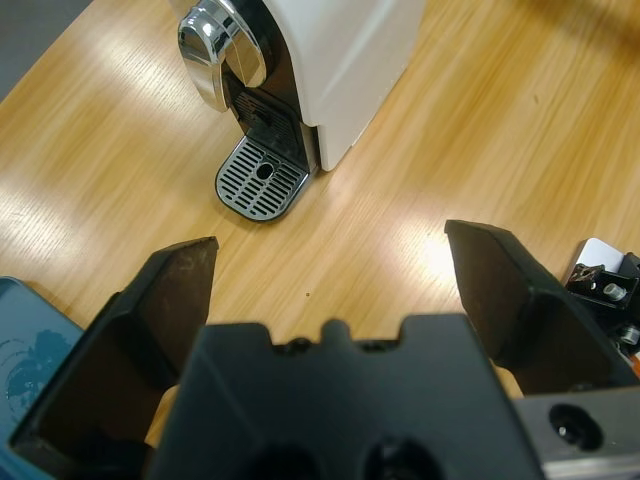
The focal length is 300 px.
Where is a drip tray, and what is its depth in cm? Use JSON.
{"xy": [258, 184], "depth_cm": 31.1}
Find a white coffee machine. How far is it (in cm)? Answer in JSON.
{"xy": [303, 70], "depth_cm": 17.3}
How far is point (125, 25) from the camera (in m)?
0.377
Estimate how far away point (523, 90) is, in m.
0.352
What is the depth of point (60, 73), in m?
0.368
